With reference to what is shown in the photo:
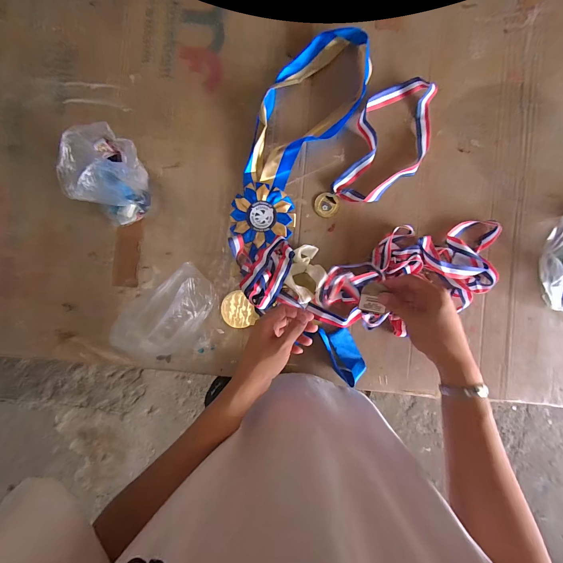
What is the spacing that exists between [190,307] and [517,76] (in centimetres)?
78.9

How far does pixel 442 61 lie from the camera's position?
23.72 inches

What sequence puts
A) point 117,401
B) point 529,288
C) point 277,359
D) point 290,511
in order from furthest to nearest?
point 117,401 → point 529,288 → point 277,359 → point 290,511

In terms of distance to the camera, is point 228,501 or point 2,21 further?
point 2,21

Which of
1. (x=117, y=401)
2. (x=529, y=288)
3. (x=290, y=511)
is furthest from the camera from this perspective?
(x=117, y=401)

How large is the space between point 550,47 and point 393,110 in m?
0.338

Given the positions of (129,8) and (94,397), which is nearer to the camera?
(129,8)

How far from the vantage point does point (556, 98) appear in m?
0.598

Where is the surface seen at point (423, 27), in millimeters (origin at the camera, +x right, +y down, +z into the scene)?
(288, -514, 604)

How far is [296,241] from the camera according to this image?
1.932 ft

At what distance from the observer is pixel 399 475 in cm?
32.3

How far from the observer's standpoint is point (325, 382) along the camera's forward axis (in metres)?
0.547

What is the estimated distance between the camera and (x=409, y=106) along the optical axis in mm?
593

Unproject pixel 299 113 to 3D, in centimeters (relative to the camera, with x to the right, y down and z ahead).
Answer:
(3.6, -33.4, 59.4)

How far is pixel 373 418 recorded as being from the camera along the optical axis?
459 millimetres

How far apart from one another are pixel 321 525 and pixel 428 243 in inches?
19.38

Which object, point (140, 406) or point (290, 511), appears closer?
point (290, 511)

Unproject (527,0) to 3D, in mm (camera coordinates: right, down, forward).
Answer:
(496, -567, 601)

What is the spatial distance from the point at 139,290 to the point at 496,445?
2.019 ft

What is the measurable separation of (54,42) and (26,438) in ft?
5.270

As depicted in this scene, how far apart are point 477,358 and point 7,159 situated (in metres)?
1.021

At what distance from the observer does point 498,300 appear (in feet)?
1.919

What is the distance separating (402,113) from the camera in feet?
1.954
